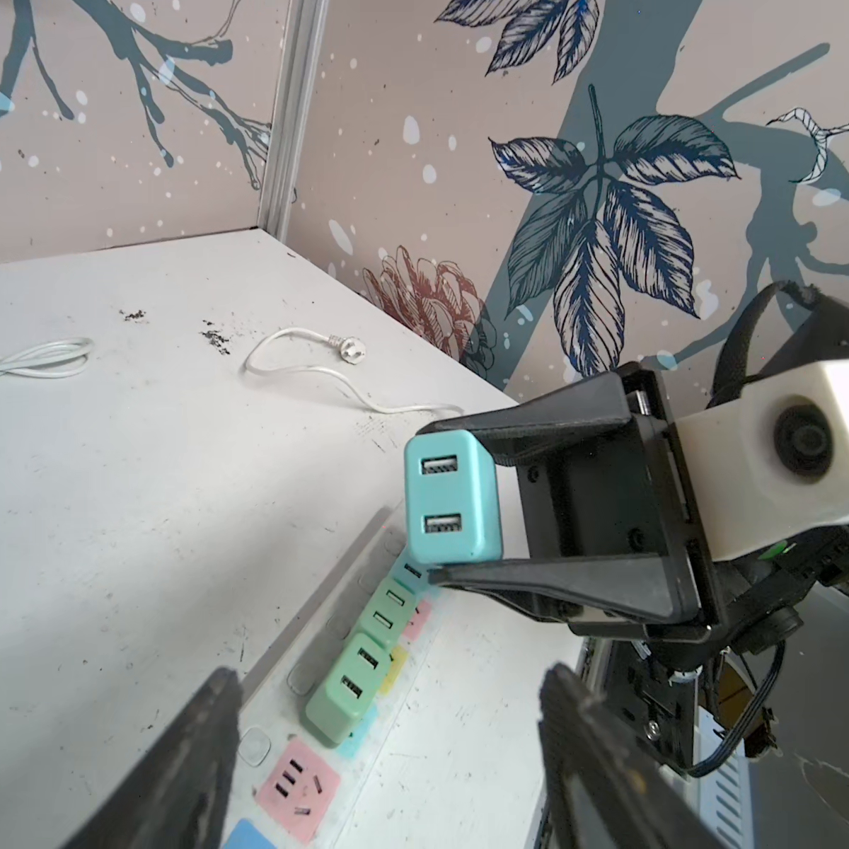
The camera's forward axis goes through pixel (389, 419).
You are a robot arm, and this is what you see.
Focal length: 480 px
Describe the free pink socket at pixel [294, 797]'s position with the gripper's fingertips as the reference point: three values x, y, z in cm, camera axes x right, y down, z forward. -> (-4.8, 13.7, 15.5)
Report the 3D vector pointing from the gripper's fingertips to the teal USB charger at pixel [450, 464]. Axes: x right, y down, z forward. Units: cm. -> (2.1, -3.5, 6.5)
